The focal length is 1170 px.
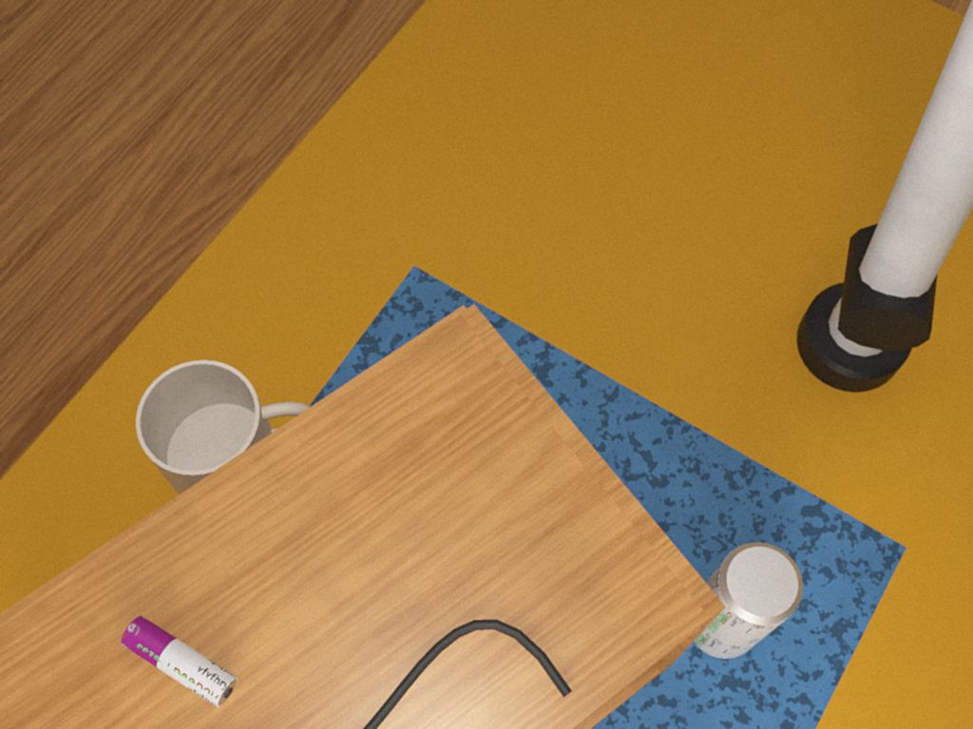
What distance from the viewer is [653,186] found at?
3.319ft

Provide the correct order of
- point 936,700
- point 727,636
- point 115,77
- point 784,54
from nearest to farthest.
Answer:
1. point 727,636
2. point 936,700
3. point 784,54
4. point 115,77

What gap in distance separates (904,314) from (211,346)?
0.531 meters

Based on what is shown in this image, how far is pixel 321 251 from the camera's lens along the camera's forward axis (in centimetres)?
98.4

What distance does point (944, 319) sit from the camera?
3.159ft

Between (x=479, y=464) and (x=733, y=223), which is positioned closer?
(x=479, y=464)

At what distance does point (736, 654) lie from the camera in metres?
0.834

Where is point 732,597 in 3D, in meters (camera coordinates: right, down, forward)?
(0.154, 0.146, 0.734)

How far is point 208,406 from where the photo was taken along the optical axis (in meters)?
0.922

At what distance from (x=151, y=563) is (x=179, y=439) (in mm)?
252

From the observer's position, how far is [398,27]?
2182 mm

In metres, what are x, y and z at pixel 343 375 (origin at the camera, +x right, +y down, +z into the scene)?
(-0.115, 0.009, 0.938)

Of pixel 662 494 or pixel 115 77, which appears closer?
pixel 662 494

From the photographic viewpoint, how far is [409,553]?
0.673 m

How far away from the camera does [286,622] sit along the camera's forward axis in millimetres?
657

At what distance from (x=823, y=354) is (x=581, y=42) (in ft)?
1.224

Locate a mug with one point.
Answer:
(202,420)

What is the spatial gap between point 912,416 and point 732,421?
14.4 centimetres
